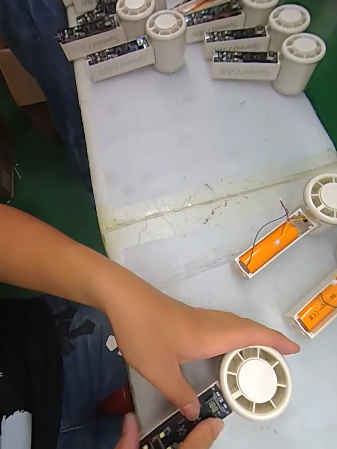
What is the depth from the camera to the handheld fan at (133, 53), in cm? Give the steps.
Opposite edges: (86, 58), (185, 46)
Physical size parallel to the image plane ≈ 15.1 cm
Apparent size = √((185 − 86)² + (58 − 46)²) = 100 px
Focal length ≈ 250 px
Distance = focal length × physical size ÷ apparent size = 250 × 15.1 ÷ 100 = 37.8 cm
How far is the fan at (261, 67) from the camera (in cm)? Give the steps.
Opposite edges: (211, 76), (325, 53)
Physical size parallel to the image plane ≈ 17.2 cm
Apparent size = √((325 − 211)² + (76 − 53)²) = 116 px
Distance = focal length × physical size ÷ apparent size = 250 × 17.2 ÷ 116 = 37.1 cm
